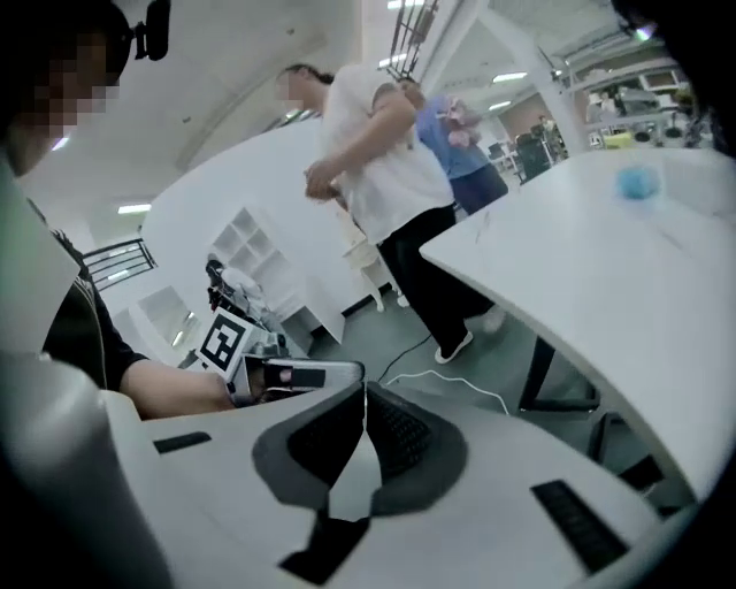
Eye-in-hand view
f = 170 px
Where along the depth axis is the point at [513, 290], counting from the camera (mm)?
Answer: 129 mm.
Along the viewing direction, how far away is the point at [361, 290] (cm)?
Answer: 231.3 cm.
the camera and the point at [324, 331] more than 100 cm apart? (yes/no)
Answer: Yes.
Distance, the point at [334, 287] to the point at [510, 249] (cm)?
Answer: 216.9 cm.
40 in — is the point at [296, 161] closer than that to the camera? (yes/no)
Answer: No.
